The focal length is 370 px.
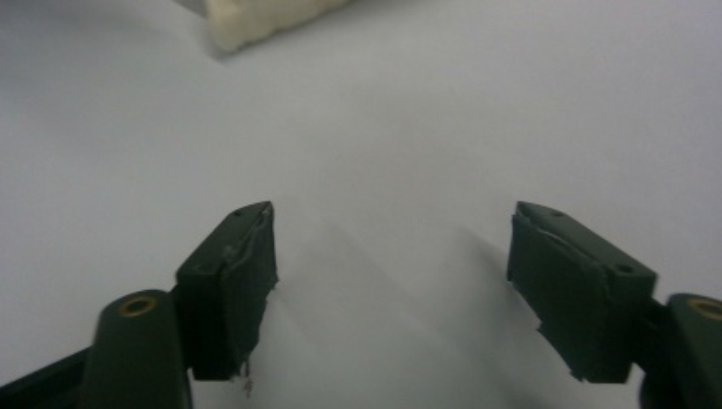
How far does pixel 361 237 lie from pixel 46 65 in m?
0.156

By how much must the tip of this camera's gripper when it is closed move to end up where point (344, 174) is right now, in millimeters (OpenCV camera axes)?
(-14, -17, 18)

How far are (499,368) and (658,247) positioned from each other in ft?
0.211

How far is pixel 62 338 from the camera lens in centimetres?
10.6

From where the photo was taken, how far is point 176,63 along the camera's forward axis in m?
0.157

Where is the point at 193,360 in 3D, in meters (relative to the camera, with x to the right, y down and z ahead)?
(-0.029, 0.027, 0.065)

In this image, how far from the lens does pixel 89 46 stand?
16.3 centimetres

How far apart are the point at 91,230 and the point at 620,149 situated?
18.6 centimetres

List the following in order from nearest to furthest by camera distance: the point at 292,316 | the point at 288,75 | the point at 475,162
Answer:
the point at 292,316, the point at 475,162, the point at 288,75

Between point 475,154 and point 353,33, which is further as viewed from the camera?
point 353,33

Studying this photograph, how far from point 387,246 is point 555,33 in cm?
12.5

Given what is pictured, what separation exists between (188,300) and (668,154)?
0.518ft

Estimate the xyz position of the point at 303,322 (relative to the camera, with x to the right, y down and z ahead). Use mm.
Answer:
(-17, 35, 109)

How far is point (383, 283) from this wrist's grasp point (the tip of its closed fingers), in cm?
1.8

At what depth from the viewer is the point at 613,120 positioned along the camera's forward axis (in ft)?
0.454

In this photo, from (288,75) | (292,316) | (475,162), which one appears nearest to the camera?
(292,316)

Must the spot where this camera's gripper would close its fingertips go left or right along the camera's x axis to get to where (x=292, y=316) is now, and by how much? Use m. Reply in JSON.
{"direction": "left", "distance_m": 0.029}

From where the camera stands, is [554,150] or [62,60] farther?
[62,60]

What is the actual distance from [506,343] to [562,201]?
2.04 inches

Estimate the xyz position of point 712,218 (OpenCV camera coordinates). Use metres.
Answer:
(0.113, 0.005, 0.118)

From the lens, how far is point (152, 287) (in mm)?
113

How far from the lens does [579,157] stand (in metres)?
0.131

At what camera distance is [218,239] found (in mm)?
74

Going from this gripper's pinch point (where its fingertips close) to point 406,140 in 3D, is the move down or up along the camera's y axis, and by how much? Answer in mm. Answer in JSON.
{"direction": "up", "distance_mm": 30}

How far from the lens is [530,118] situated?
140mm

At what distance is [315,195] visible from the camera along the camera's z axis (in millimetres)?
127
